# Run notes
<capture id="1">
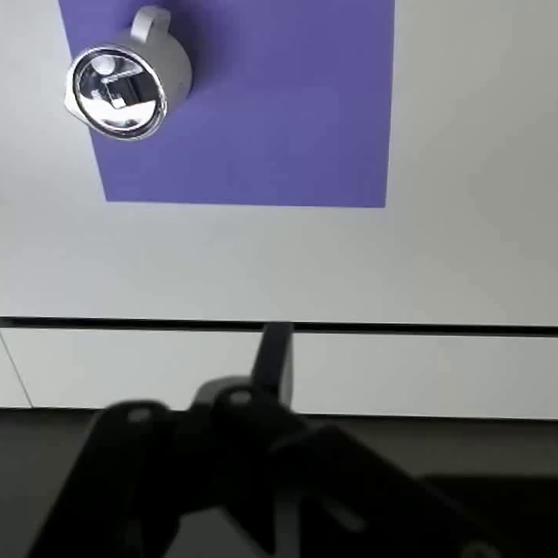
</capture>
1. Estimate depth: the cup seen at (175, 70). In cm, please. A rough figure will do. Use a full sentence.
The photo places the cup seen at (175, 70) at a depth of 53 centimeters.
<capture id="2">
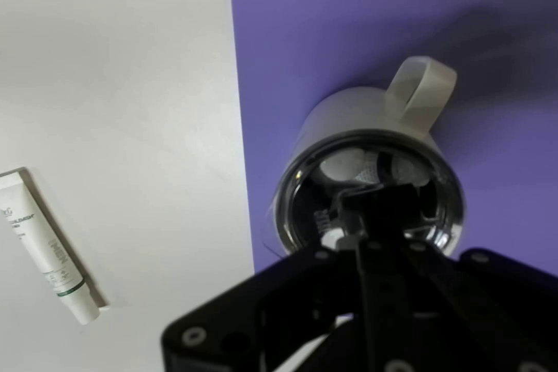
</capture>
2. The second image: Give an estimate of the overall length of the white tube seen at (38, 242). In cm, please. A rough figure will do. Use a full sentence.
In the real world, the longest dimension of the white tube seen at (38, 242) is about 14 centimeters.
